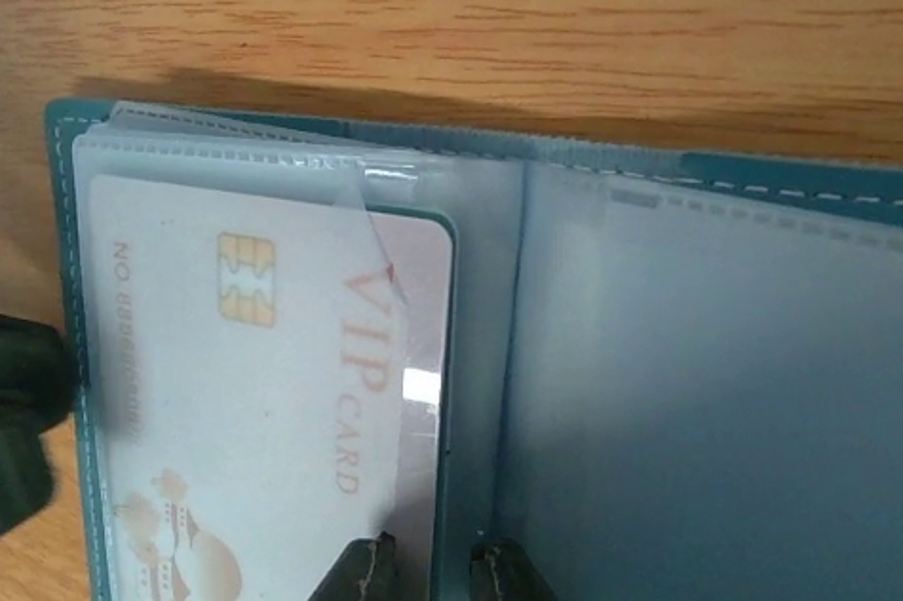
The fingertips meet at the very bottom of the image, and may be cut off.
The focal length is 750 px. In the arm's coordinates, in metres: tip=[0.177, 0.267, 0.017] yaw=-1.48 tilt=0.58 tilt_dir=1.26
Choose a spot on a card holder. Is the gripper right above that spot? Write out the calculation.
Card holder: at (761, 375)
Where the gripper would land: (433, 579)
Gap right in the image ≈ 0.035 m
Gap up in the image ≈ 0.032 m
Image right, in the arm's axes = (cos(yaw), sin(yaw)) = (cos(-1.48), sin(-1.48)) = (0.091, -0.996)
Image up, in the arm's axes = (-sin(yaw), cos(yaw)) = (0.996, 0.091)
Move = gap right * image right + gap up * image up = 0.035 * (0.091, -0.996) + 0.032 * (0.996, 0.091) = (0.035, -0.032) m
New position = tip + move = (0.177, 0.267) + (0.035, -0.032) = (0.212, 0.235) m
Distance to move = sqrt(0.035^2 + (-0.032)^2) = 0.047 m
Lined up (within 0.02 m)? 0.047 >= 0.02, so no
